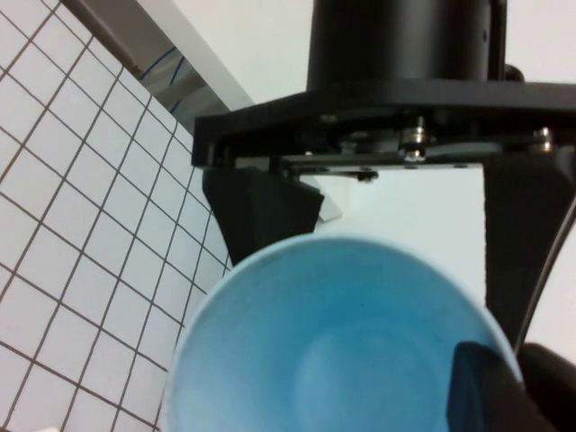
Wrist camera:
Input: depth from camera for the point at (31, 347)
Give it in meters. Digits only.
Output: 0.357
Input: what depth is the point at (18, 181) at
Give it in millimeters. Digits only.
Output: 389
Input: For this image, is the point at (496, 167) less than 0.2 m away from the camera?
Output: Yes.
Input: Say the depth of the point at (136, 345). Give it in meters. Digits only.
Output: 0.430
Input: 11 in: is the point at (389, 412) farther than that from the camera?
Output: No.
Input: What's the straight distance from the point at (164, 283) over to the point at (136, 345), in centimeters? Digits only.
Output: 6.5
